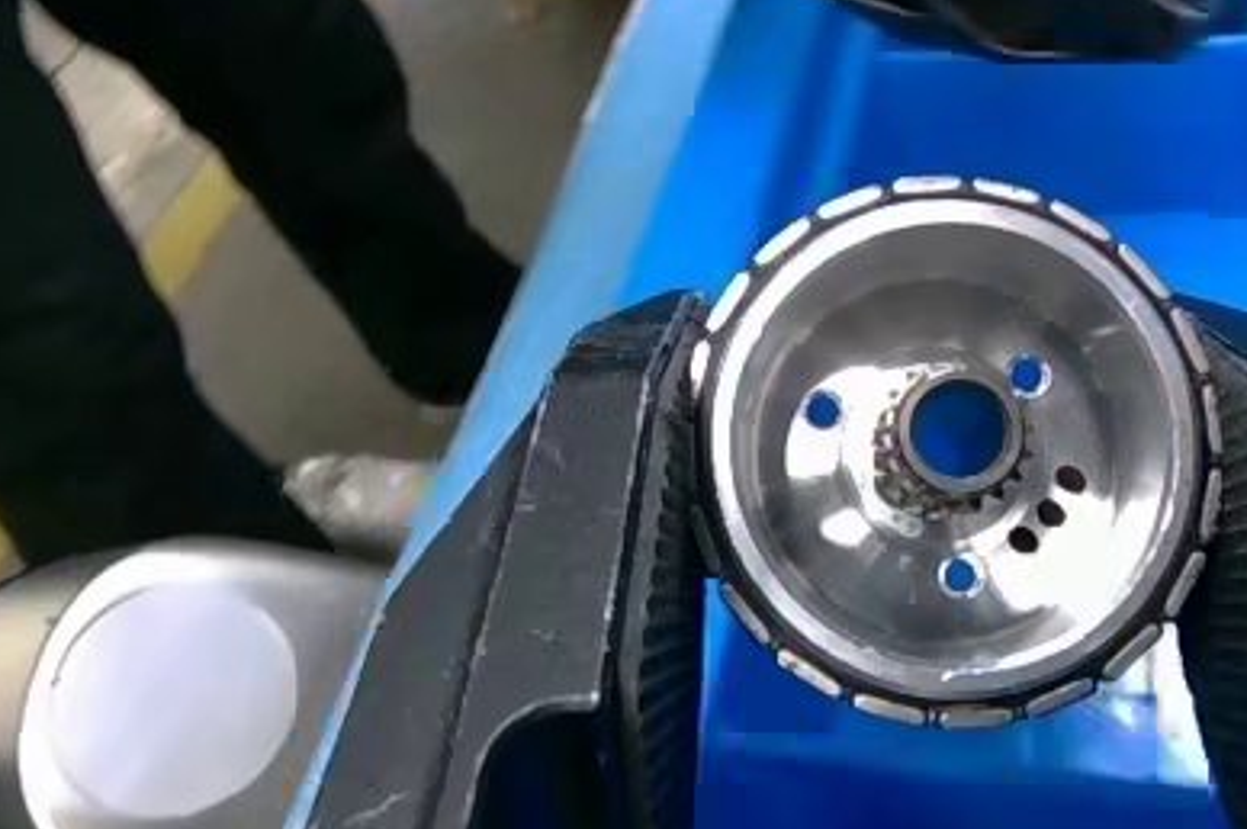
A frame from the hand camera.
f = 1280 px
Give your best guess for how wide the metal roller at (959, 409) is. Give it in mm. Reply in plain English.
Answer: Side to side, the width of the metal roller at (959, 409) is about 33 mm.
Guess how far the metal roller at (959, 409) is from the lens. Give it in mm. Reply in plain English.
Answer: The range from the camera to the metal roller at (959, 409) is 87 mm.
